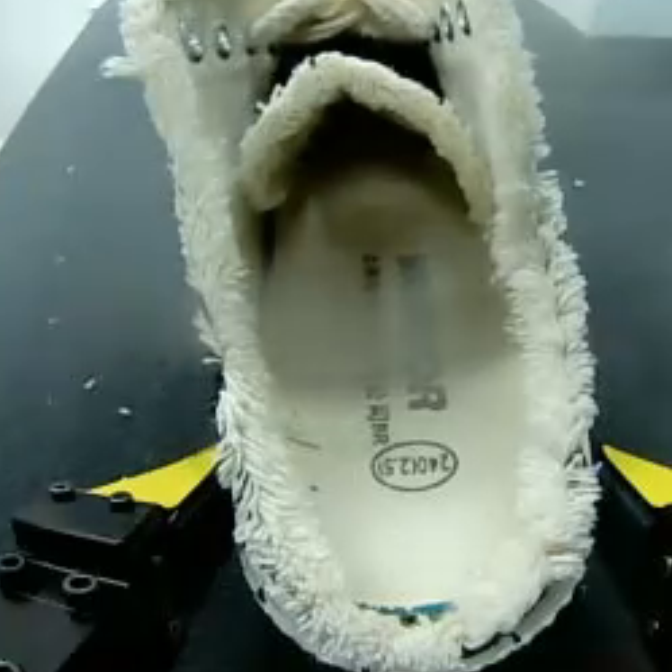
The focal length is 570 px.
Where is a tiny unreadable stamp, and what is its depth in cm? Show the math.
Pixel: (416, 462)
Edge pixels: (371, 466), (457, 466)
Size in pixels = 457 - 371 = 86 px
Actual size ~ 1.7 cm
Depth = focal length * actual size / size in pixels = 570 * 1.7 / 86 = 11.3 cm
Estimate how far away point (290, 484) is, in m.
0.087
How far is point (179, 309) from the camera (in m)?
0.172
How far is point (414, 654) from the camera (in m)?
0.072
